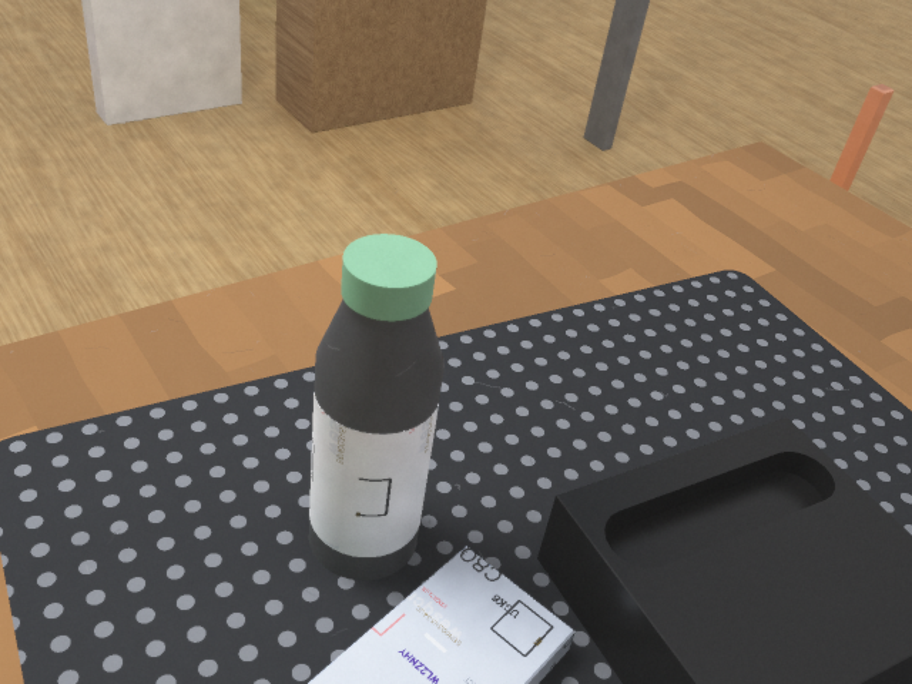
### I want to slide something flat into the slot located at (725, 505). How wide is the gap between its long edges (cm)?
2.8

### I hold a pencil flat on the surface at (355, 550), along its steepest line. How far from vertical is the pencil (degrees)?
1

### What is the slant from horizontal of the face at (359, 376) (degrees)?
71

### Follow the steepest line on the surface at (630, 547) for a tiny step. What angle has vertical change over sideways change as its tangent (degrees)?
0

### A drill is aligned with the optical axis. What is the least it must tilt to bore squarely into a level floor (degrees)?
51

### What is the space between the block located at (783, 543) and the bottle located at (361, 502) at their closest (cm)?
5.1

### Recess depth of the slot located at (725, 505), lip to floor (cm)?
1.2

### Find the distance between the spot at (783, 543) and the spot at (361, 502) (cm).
16.2

